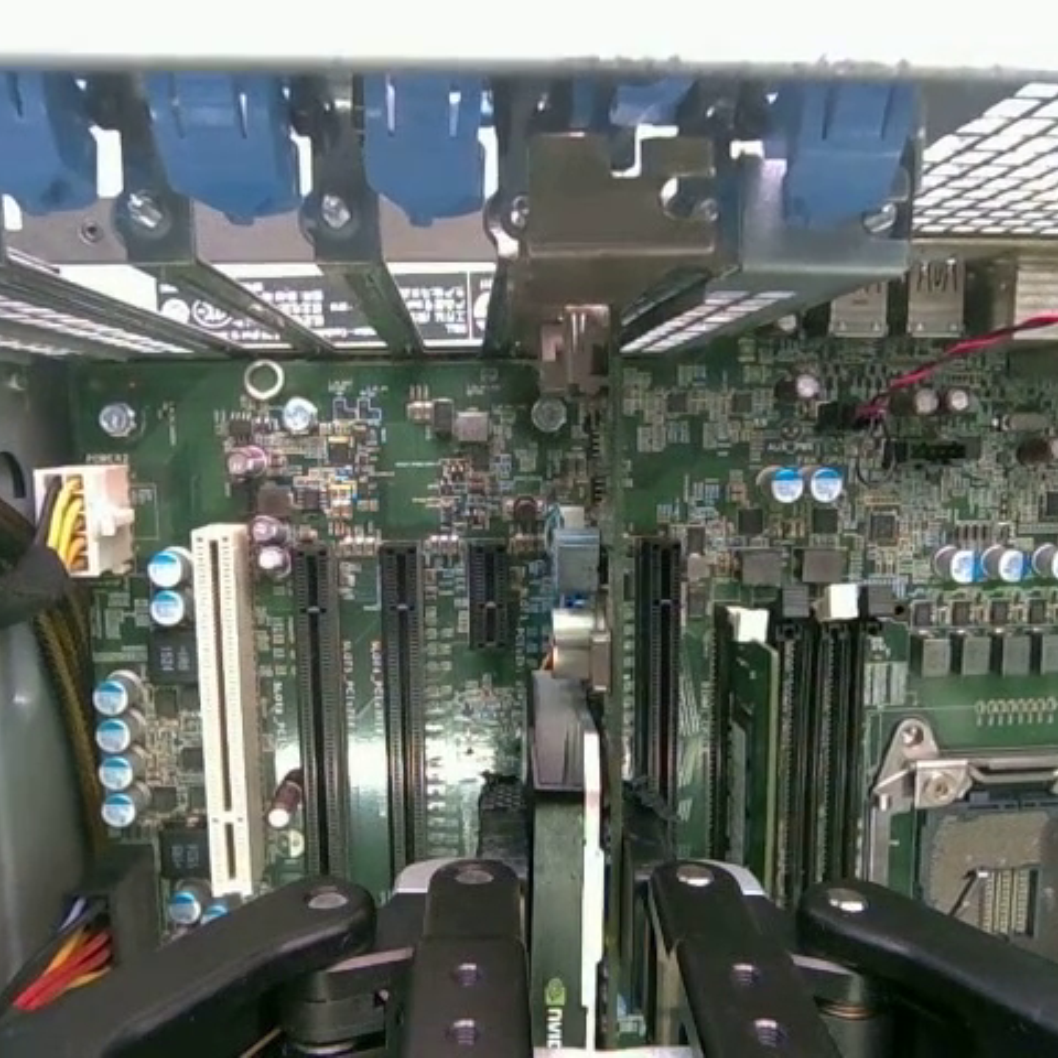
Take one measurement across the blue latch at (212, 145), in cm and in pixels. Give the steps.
Actual size ≈ 1.2 cm
Edges: (160, 155), (290, 132)
Apparent size = √((290 − 160)² + (155 − 132)²) = 132 px
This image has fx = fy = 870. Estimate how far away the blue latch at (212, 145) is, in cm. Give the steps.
Depth = focal length × actual size / apparent size = 870 × 1.2 / 132 = 7.9 cm
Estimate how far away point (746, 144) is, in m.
0.095
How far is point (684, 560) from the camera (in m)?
0.213
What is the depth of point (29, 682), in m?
0.193
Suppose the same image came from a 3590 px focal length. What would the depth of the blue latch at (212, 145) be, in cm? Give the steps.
Depth = focal length × actual size / apparent size = 3590 × 1.2 / 132 = 32.6 cm
